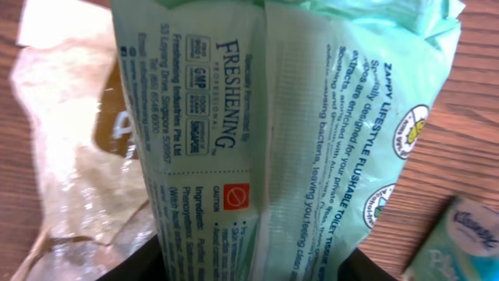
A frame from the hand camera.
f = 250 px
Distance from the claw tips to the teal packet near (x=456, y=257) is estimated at 5.4 inches.
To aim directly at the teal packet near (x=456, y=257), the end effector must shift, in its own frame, down.
